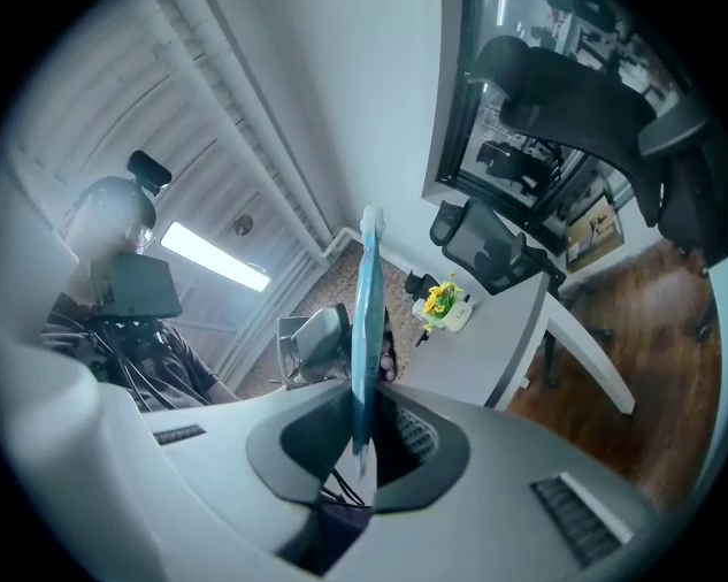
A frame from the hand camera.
which one closer to camera, the spot at pixel x=519, y=240 or the pouch at x=365, y=330? pouch at x=365, y=330
Is the camera more than 4.3 ft away from the spot at pixel x=392, y=305? yes
Distance of the spot at pixel x=474, y=173 from the lens? (in feet) Digits only. 4.0
Estimate how far from the lens the spot at pixel x=275, y=273 is. (in feet) Digits only. 8.3
Next: the spot at pixel x=291, y=258 or the spot at pixel x=416, y=277, which is closer to the camera? spot at pixel x=416, y=277
What's the camera's distance to the spot at pixel x=238, y=374? (in feet) Digits only. 7.6
